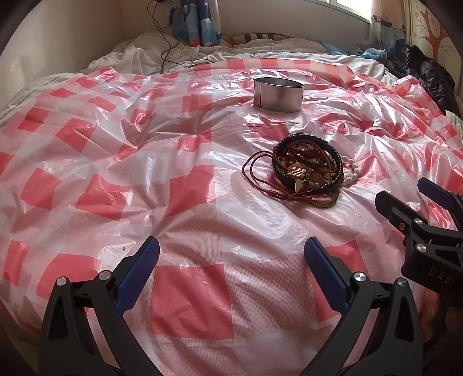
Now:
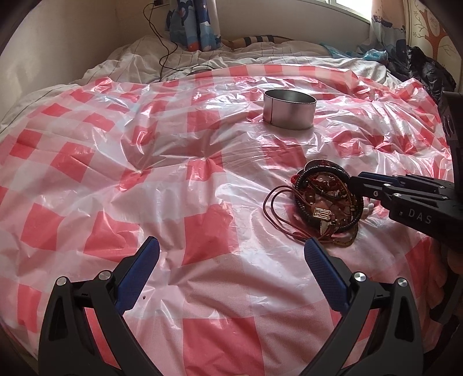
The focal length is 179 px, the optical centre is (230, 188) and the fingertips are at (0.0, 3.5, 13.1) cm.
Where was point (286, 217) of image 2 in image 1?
[265, 178]
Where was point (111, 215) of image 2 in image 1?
[105, 178]
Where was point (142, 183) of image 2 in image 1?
[136, 153]
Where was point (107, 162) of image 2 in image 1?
[107, 136]
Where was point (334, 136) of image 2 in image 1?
[319, 116]
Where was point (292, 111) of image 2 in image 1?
[280, 94]
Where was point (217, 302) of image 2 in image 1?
[190, 250]
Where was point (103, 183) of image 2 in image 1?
[102, 155]
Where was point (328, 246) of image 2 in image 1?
[304, 205]
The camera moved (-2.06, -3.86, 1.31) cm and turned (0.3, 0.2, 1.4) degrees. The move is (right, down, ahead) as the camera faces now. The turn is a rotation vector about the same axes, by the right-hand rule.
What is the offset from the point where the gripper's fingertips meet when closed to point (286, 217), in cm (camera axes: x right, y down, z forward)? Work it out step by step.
Same point in image 1: (265, 178)
Lens distortion: small
Without the rotation = (265, 178) rotated by (-0.3, -0.2, -1.4) degrees = (264, 178)
Parallax in y = 178 − 217 = -39 px
Pixels from centre = 178 − 188 = -10 px
Depth = (focal length × move down − pixels from centre × move ahead) / parallax = (179 × (-3.86) − (-10) × 1.31) / (-39) = (-690.94 − (-13.1)) / (-39) = -677.84 / (-39) = 17.4 cm
Right of the camera ≈ 5.7 cm
Down from the camera ≈ 2.9 cm
From the fingertips = (right, down, depth) − fingertips = (5.7, 2.9, 17.4) − (0.0, 3.5, 13.1) = (5.7, -0.6, 4.3) cm
Between the fingers? no
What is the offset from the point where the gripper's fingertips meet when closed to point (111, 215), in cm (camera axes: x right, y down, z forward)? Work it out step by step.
Same point in image 1: (105, 178)
Lens distortion: too large to triangulate
Depth by eye ≈ 17.1 cm
Right of the camera ≈ -13.7 cm
Down from the camera ≈ 3.1 cm
From the fingertips = (right, down, depth) − fingertips = (-13.7, 3.1, 17.1) − (0.0, 3.5, 13.1) = (-13.7, -0.4, 4.0) cm
Between the fingers? no
